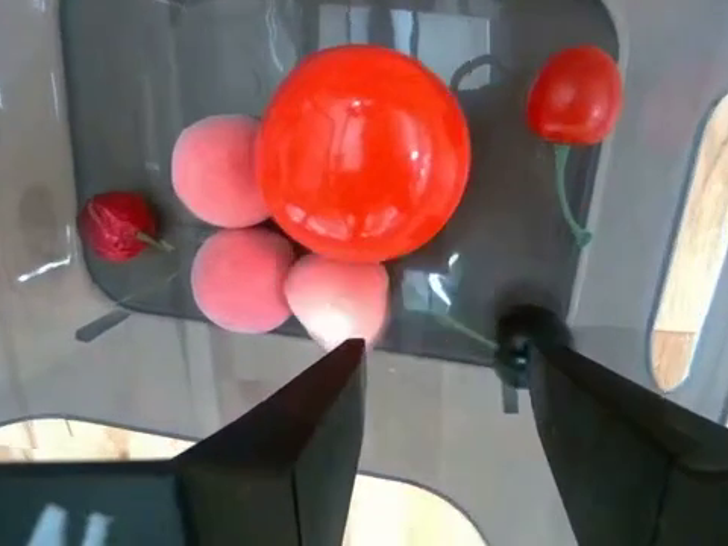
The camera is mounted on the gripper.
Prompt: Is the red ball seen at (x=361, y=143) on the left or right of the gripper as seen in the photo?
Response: left

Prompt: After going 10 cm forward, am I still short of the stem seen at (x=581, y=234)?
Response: No

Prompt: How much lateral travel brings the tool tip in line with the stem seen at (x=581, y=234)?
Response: 4.3 cm to the right, more or less.

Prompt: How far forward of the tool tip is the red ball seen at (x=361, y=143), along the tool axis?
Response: Approx. 1.6 cm.

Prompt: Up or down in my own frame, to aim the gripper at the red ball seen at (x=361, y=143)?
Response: Shift up.

